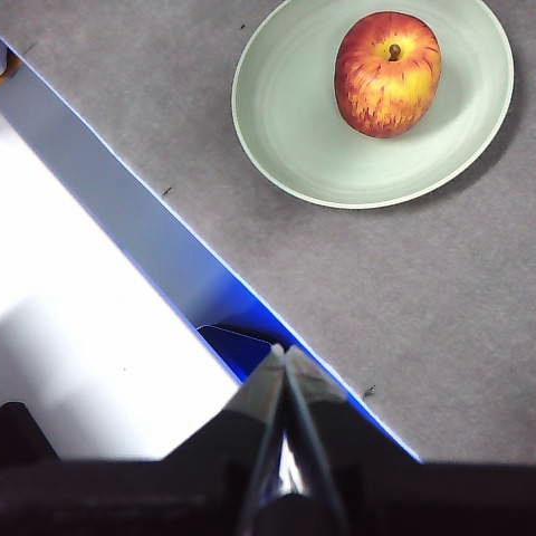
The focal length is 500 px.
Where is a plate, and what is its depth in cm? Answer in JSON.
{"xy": [288, 124], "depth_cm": 39.5}
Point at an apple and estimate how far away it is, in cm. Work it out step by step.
Pixel: (388, 73)
Endpoints: (336, 62), (437, 87)
Span in pixels = sqrt((437 - 336)^2 + (87 - 62)^2) = 104 px
Real span: about 6.7 cm
Depth = focal length * real span / span in pixels = 500 * 6.7 / 104 = 32.2 cm
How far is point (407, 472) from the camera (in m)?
0.057
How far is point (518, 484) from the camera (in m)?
0.056
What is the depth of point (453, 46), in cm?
37.9
